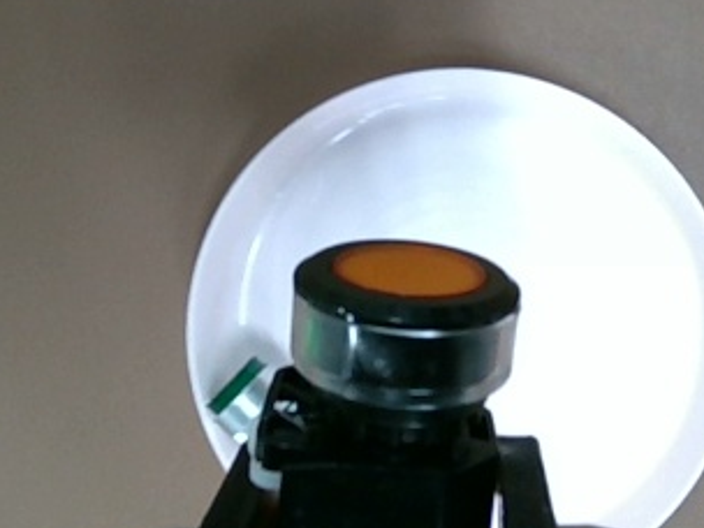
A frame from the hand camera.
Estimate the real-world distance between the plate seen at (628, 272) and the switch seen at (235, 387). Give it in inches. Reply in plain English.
Measured in 3D, the distance from the plate seen at (628, 272) to the switch seen at (235, 387) is 5.4 in.
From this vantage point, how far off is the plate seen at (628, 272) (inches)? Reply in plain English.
The plate seen at (628, 272) sits 11.8 in from the camera.
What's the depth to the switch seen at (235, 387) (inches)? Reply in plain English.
The picture puts the switch seen at (235, 387) at a depth of 12.2 in.
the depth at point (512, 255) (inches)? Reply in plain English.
By my estimate, point (512, 255) is 12.1 in from the camera.
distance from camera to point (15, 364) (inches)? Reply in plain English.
Looking through the camera, point (15, 364) is about 13.5 in away.
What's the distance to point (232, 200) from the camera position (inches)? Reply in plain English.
The distance from the camera to point (232, 200) is 11.9 in.
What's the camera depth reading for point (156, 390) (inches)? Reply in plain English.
The depth of point (156, 390) is 13.3 in.
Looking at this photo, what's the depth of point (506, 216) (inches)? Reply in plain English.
Point (506, 216) sits 11.9 in from the camera.
